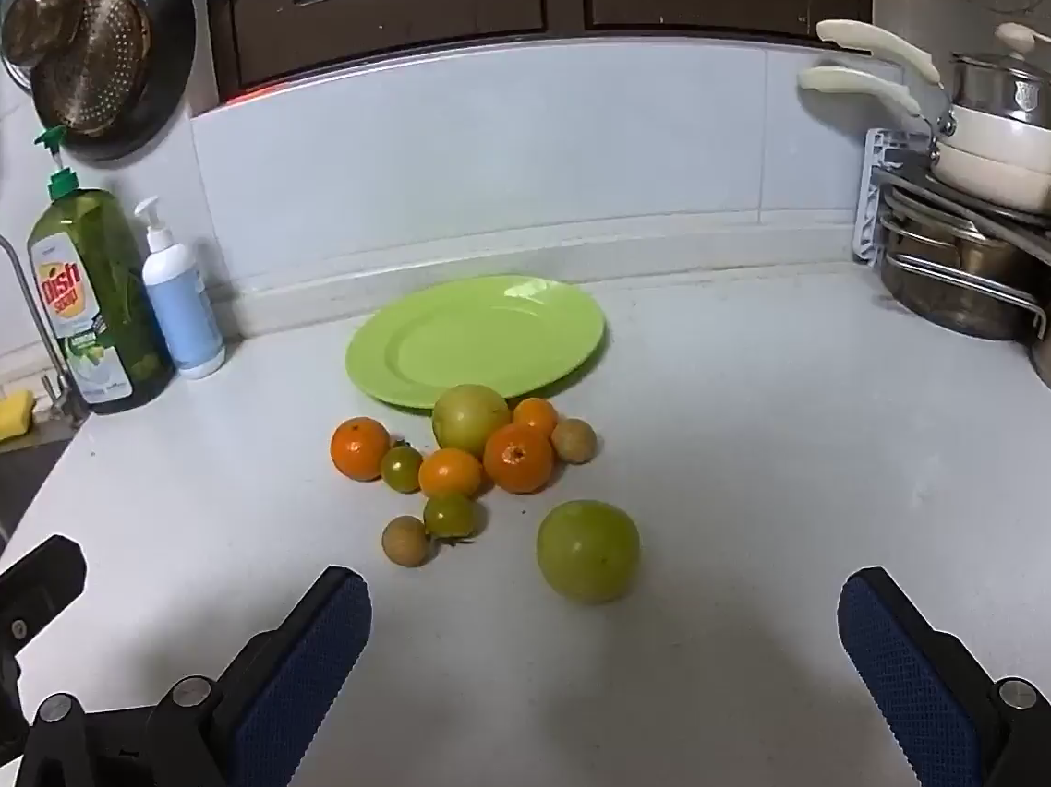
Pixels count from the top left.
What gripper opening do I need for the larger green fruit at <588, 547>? 4.7 cm
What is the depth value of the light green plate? 48.2 cm
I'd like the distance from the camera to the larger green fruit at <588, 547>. 24.8 cm
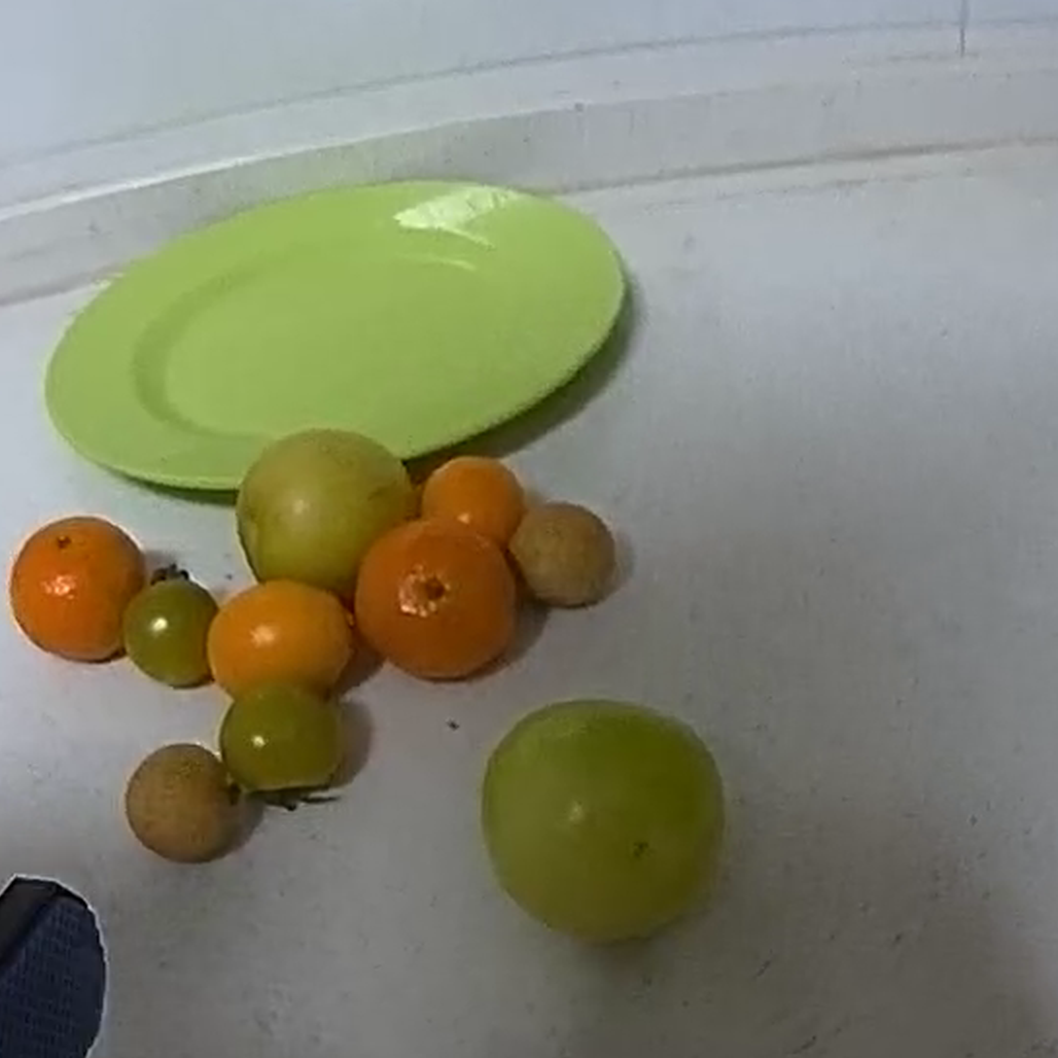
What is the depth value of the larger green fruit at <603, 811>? 22.2 cm
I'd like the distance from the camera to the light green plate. 44.6 cm
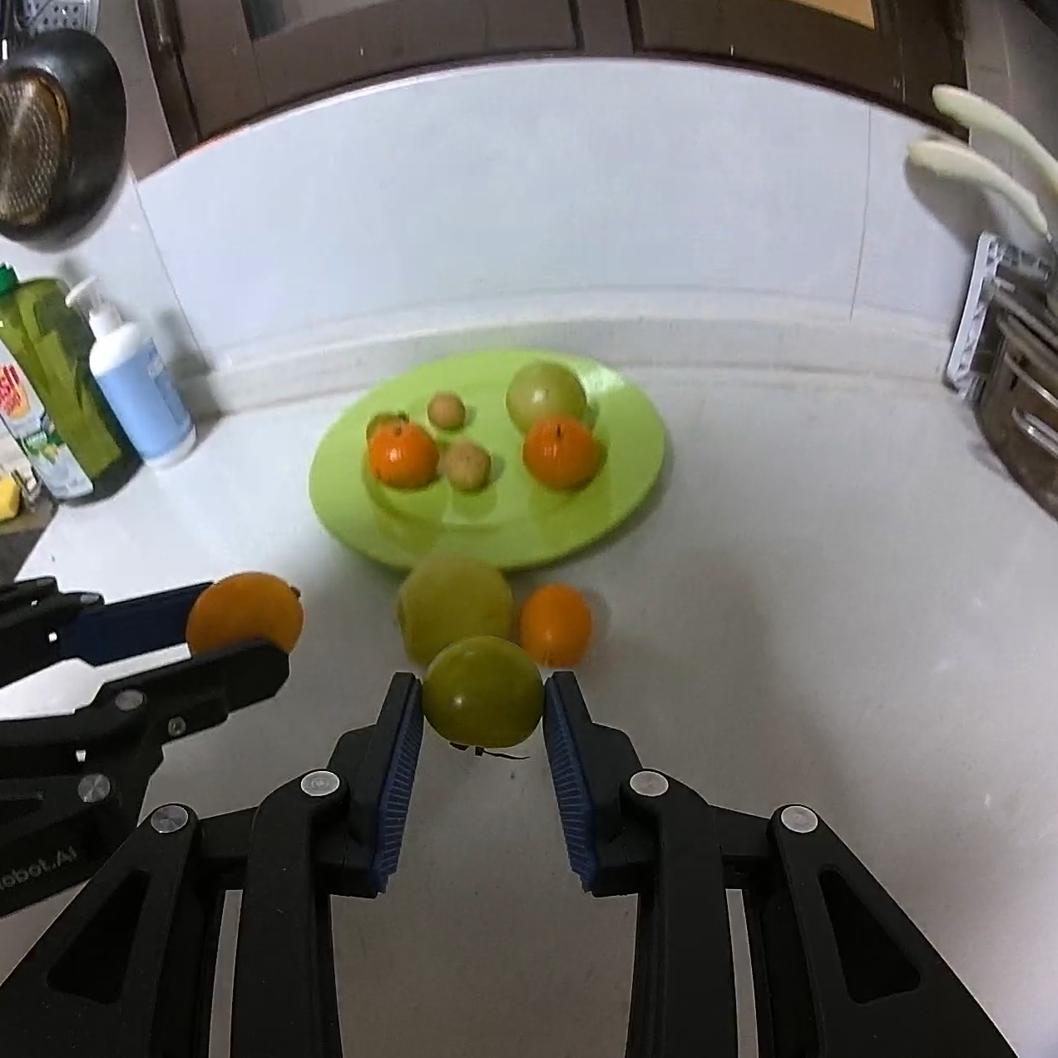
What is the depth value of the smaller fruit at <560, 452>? 26.2 cm
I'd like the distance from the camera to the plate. 26.8 cm
